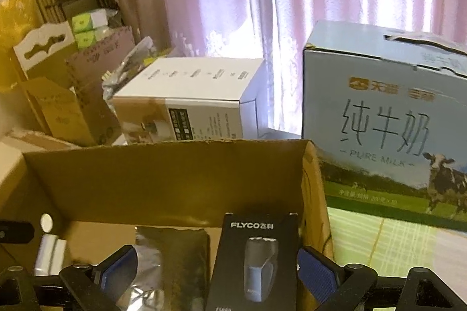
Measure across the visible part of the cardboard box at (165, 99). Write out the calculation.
Real size ≈ 20.3 cm
Opposite edges: (112, 101), (264, 96)
Size in pixels = sqrt((264 - 112)^2 + (101 - 96)^2) = 152 px
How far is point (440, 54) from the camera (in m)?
0.215
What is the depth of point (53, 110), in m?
1.025
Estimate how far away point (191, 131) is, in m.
0.366
